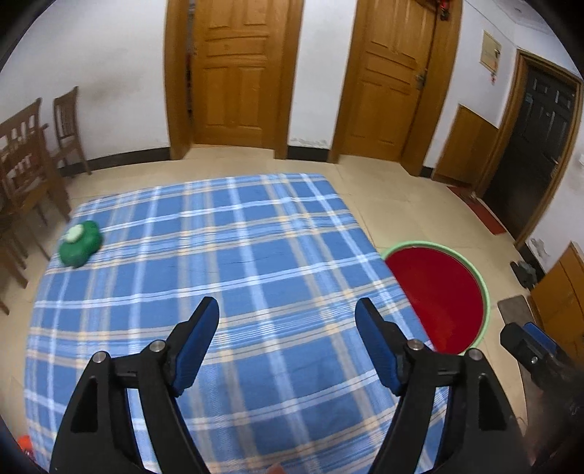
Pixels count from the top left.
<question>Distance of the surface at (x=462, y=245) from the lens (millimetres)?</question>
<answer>The depth is 1240 mm.</answer>
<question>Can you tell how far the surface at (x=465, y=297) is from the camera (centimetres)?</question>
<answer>It's 33.3 cm away.</answer>
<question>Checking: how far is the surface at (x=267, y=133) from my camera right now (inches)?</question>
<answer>69.9 in.</answer>
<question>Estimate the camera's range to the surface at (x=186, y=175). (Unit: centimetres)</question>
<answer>The camera is 148.1 cm from the surface at (x=186, y=175).</answer>
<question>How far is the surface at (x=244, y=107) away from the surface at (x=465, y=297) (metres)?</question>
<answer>Approximately 1.934 m.</answer>
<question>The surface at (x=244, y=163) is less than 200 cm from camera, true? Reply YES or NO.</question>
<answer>YES</answer>
